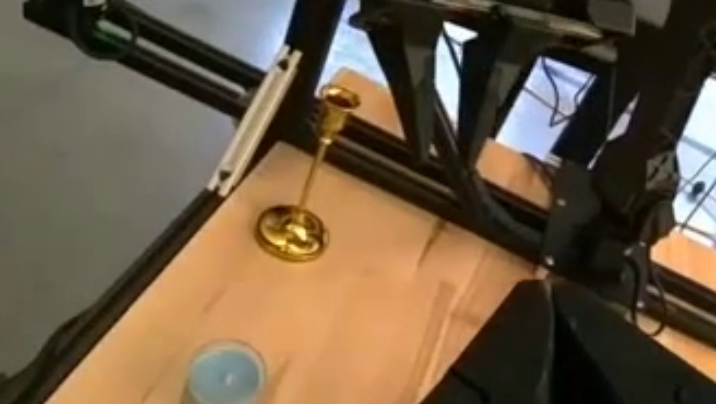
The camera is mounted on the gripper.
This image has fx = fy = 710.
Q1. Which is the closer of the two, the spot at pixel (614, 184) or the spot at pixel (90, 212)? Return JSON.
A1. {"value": "spot at pixel (614, 184)"}

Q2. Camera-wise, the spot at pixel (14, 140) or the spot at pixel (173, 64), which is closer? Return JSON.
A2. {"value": "spot at pixel (173, 64)"}

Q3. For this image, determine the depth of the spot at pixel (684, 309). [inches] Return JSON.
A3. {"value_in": 29.0}

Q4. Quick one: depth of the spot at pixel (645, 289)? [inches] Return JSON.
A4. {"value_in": 28.5}

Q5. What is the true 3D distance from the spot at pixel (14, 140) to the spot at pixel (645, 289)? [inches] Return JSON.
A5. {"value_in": 62.7}

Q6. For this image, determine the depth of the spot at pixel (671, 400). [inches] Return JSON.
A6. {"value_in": 2.5}

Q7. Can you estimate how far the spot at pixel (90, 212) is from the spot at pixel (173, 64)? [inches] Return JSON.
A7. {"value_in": 41.1}

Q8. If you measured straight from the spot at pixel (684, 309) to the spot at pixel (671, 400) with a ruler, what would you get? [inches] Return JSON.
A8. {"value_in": 29.8}

